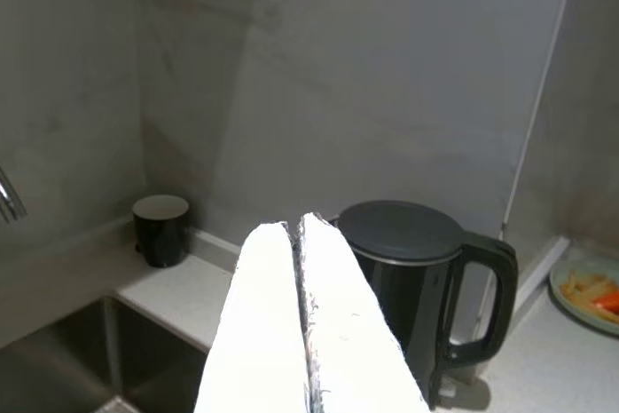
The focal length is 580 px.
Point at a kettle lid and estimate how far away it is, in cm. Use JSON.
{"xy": [395, 230], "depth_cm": 59.0}
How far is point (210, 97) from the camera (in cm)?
83.9
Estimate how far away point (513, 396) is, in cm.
70.2
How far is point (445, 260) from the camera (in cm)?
55.2
